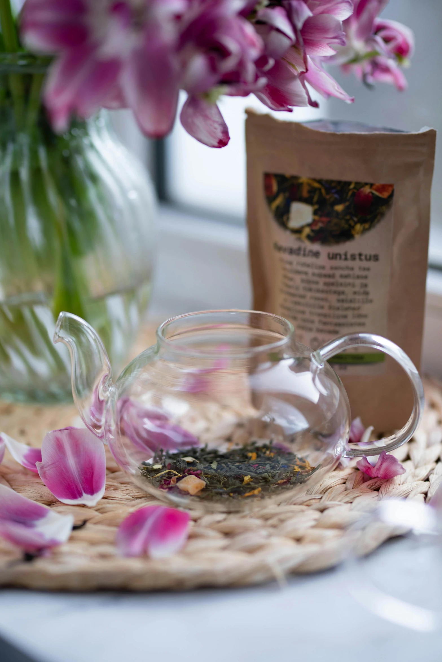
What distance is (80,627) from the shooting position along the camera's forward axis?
0.32 m

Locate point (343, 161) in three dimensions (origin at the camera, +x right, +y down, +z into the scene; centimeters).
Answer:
(9, -12, 46)

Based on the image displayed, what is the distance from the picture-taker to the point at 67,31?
10.5 inches

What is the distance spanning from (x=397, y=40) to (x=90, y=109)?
1.09ft

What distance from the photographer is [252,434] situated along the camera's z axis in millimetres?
479

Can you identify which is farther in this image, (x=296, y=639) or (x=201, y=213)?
(x=201, y=213)

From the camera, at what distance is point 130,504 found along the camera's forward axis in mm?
408

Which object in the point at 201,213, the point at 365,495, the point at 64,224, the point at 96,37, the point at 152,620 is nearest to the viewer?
the point at 96,37

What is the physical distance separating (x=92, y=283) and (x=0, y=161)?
12cm

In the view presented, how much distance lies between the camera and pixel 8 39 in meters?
0.47

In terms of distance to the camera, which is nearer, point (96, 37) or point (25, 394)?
point (96, 37)

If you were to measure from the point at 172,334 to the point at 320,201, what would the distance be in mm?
147

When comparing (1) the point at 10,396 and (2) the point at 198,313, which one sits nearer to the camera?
(2) the point at 198,313

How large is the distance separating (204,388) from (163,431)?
0.06 m

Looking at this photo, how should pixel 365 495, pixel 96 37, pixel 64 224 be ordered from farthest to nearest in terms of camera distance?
pixel 64 224, pixel 365 495, pixel 96 37

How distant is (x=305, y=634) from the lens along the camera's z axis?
0.31 meters

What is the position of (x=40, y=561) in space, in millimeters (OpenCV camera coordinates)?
(-96, 123, 344)

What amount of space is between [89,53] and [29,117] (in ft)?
0.80

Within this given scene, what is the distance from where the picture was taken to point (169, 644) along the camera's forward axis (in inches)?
12.1

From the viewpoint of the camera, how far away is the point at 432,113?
25.2 inches

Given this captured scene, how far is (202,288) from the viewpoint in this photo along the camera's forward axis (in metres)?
0.80

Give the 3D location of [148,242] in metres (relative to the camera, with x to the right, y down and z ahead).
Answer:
(-0.06, -0.08, 0.57)

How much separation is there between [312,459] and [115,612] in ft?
0.51
